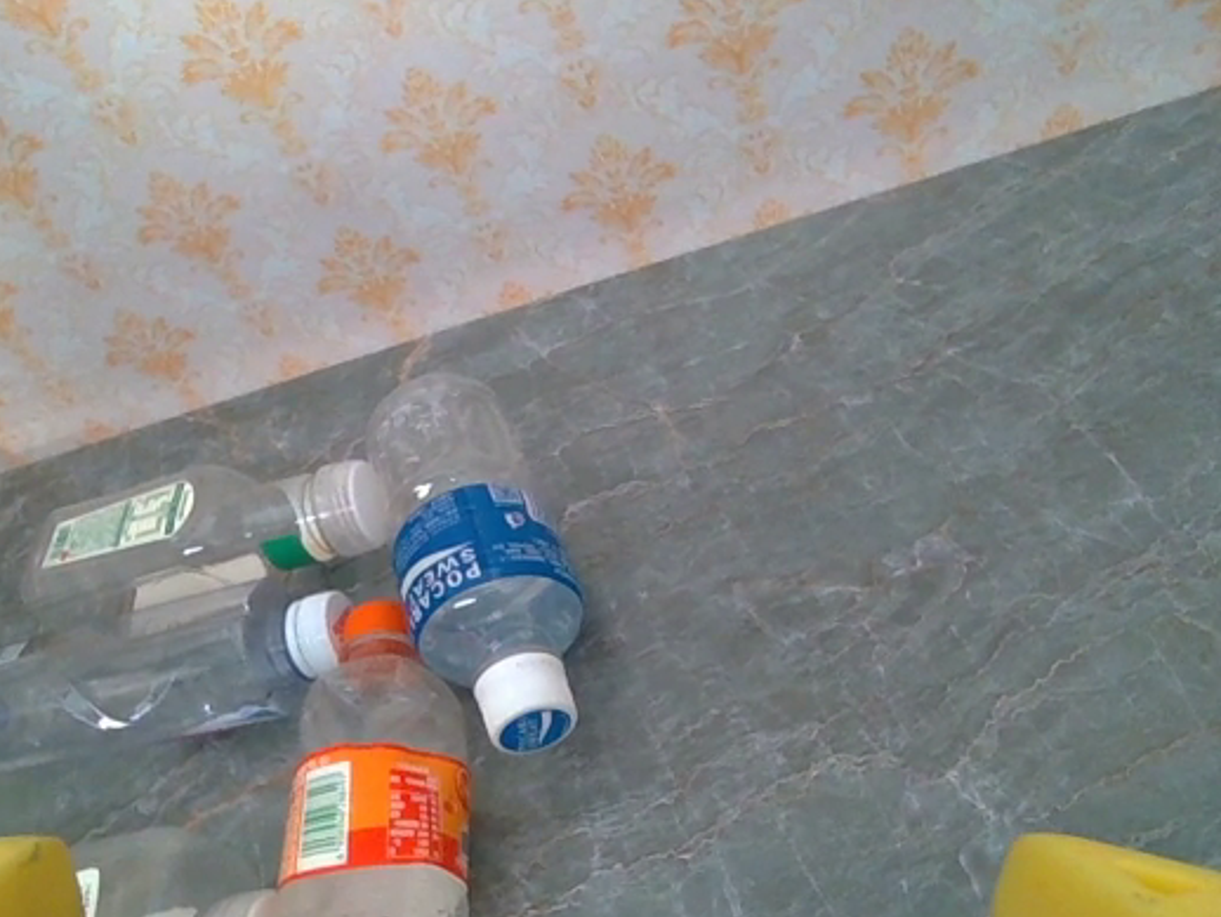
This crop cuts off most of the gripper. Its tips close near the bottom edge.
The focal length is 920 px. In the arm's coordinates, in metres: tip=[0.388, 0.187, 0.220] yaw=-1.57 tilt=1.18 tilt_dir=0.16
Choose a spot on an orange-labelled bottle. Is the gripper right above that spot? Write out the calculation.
Orange-labelled bottle: pixel (378, 847)
Spot straight below the gripper: below the picture
Offset right in the picture ≈ -0.105 m
Offset up in the picture ≈ 0.070 m
Picture right, in the arm's axes = (cos(yaw), sin(yaw)) = (cos(-1.57), sin(-1.57)) = (0.001, -1.000)
Picture up, in the arm's axes = (-sin(yaw), cos(yaw)) = (1.000, 0.001)
Move = offset right × picture right + offset up × picture up = -0.105 × (0.001, -1.000) + 0.070 × (1.000, 0.001) = (0.070, 0.105) m
New position = tip + move = (0.388, 0.187) + (0.070, 0.105) = (0.458, 0.292) m
Distance to move = √(0.070² + 0.105²) = 0.126 m
Lined up (within 0.02 m)? 0.126 ≥ 0.02, so no
